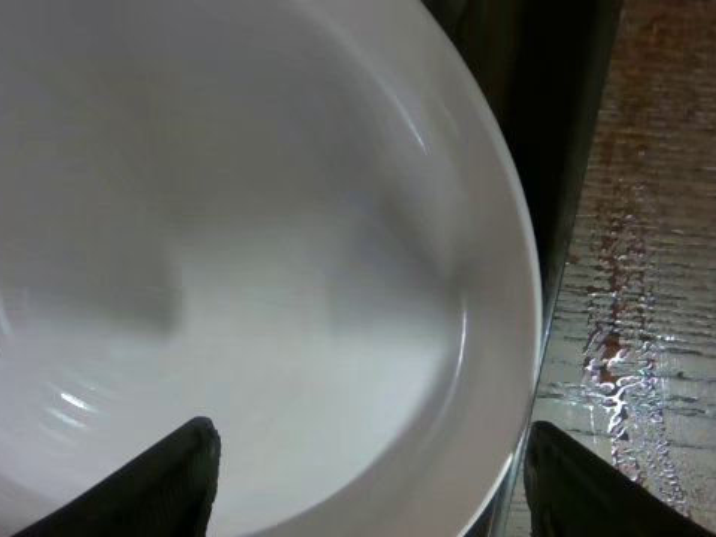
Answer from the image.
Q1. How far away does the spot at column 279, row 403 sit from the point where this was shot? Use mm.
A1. 125 mm.

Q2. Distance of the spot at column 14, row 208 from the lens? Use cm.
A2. 11.7 cm.

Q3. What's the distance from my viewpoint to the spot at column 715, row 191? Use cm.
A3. 10.5 cm.

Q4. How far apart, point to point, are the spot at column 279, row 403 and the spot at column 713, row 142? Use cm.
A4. 11.7 cm.

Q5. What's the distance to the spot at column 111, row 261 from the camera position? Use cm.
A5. 11.9 cm.

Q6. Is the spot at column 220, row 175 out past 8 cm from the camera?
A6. Yep.

